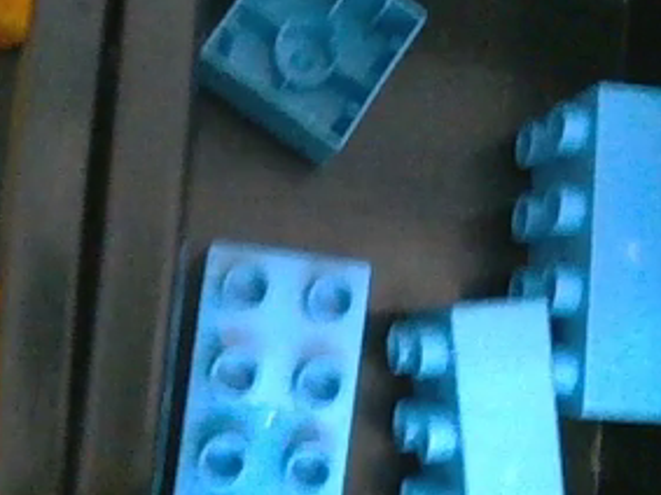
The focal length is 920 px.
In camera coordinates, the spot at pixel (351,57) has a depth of 0.184 m.
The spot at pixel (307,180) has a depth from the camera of 0.194 m.
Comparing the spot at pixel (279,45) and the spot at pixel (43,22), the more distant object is the spot at pixel (279,45).
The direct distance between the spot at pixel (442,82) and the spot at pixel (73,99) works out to 0.106 m.
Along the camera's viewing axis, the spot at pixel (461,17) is 0.204 m out.
